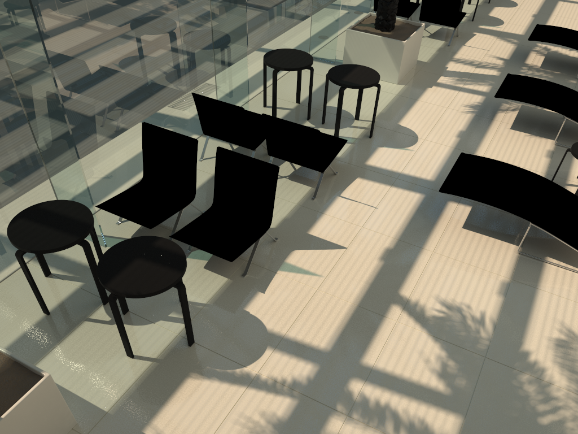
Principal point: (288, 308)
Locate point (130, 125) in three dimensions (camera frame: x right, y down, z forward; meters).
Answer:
(-1.76, -2.03, 5.46)

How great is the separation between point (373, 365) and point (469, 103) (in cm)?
549

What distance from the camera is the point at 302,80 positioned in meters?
8.03

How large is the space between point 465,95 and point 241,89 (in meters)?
3.78

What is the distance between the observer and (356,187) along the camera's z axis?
19.7ft

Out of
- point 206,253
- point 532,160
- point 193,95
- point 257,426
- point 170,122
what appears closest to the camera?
point 257,426

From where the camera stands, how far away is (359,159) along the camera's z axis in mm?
6457

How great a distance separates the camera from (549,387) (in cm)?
413

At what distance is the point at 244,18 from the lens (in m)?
5.78

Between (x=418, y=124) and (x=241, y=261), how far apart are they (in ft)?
12.7

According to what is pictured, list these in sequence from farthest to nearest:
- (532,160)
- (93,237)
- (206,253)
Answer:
(532,160)
(206,253)
(93,237)

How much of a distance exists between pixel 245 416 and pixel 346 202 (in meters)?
3.04

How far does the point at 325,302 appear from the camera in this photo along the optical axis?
4.69 meters

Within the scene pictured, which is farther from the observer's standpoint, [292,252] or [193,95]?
[193,95]

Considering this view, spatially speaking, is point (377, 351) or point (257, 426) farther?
point (377, 351)

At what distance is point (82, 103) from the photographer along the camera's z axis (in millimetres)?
4778

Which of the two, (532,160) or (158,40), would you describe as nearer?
(158,40)

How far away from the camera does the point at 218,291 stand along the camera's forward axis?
4.74m

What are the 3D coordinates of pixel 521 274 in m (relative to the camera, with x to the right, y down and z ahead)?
(2.39, -0.35, 5.06)

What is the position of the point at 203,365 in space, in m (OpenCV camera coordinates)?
(-0.72, 0.48, 4.14)

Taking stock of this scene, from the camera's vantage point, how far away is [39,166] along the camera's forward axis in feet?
15.1

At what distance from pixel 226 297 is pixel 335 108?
419 cm

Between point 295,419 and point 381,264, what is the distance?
6.67ft
